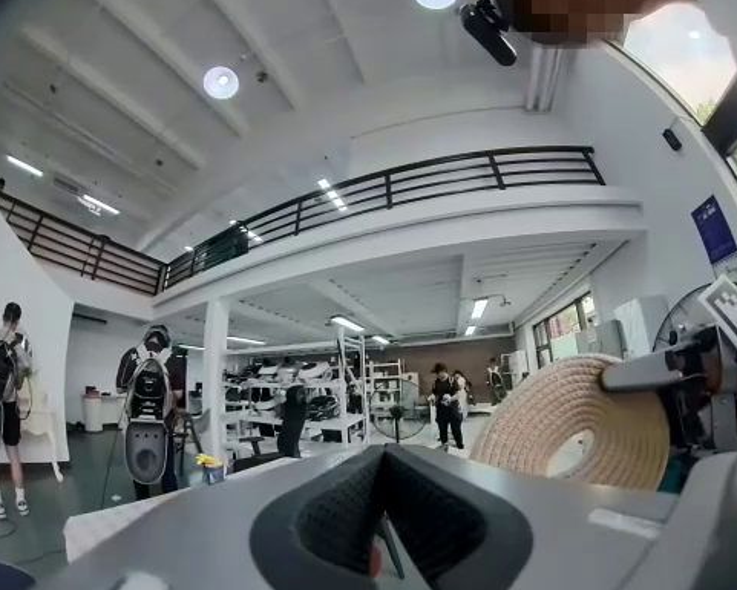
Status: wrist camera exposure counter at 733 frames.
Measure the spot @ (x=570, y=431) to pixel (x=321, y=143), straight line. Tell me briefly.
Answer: Around 4.66 metres.
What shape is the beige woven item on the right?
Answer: It is round, like a ring with a hole in the middle.
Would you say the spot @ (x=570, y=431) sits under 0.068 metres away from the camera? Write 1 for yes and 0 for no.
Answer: 0
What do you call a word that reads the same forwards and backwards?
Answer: A palindrome
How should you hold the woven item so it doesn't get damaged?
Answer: Grip its edge gently, without crushing it.
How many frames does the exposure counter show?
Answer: 733 frames
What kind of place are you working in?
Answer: You are in a large, high-ceilinged indoor workspace with a railed upper level.
